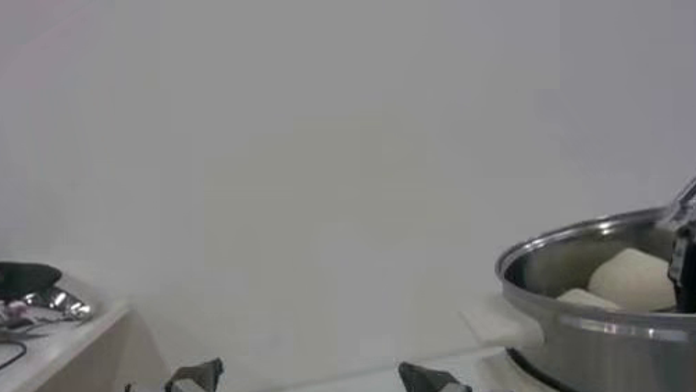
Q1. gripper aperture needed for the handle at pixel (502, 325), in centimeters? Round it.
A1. 6 cm

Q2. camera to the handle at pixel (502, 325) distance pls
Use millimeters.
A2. 356 mm

